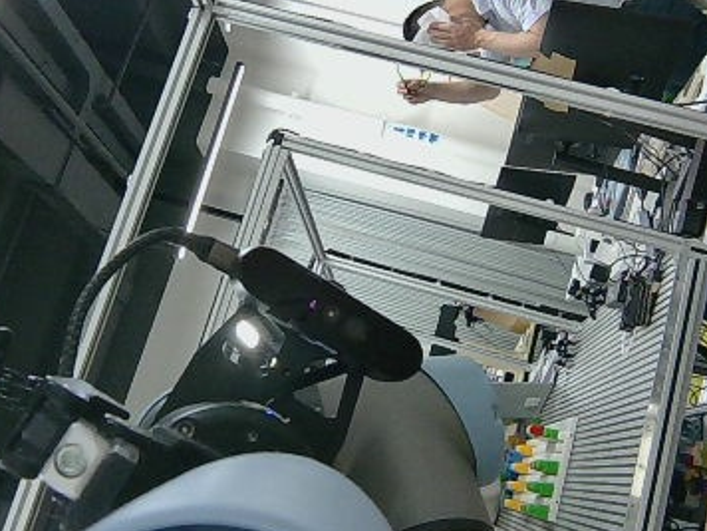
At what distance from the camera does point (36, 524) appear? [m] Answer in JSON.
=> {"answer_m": 1.33}
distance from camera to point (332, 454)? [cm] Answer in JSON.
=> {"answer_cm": 42}
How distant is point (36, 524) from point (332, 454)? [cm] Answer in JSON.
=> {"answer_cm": 105}
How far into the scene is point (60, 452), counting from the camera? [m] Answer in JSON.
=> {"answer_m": 0.32}
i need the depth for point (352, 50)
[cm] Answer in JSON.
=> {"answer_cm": 146}
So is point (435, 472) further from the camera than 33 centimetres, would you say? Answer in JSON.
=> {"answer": true}
